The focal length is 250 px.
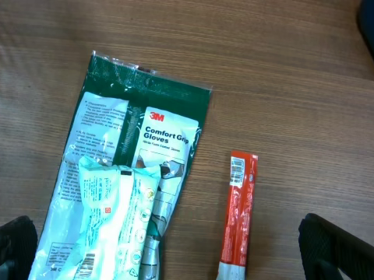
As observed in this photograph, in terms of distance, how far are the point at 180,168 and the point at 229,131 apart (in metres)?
0.078

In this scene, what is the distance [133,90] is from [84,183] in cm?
11.4

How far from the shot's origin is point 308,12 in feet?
1.123

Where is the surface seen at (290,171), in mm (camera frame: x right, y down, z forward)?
(123, 38, 311)

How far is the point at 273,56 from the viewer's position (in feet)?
1.065

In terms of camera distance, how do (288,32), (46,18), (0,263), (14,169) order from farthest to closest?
1. (288,32)
2. (46,18)
3. (14,169)
4. (0,263)

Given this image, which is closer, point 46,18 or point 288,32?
point 46,18

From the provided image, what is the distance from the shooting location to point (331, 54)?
34.1 centimetres

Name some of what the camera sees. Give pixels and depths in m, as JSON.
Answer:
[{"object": "green glove packet", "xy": [144, 147], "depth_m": 0.267}, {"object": "pale wipes pack", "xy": [109, 225], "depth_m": 0.230}]

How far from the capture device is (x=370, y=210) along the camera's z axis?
1.067 feet

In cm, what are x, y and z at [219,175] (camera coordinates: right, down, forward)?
(3.7, 4.2, 29.4)

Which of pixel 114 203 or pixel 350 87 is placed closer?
pixel 114 203

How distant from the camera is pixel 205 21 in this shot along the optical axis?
1.027ft

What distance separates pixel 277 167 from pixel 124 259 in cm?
19.9

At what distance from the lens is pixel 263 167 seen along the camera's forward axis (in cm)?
30.5

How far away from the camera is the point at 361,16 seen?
0.351m

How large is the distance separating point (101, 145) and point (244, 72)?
0.190 metres

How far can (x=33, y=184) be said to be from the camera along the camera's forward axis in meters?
0.254
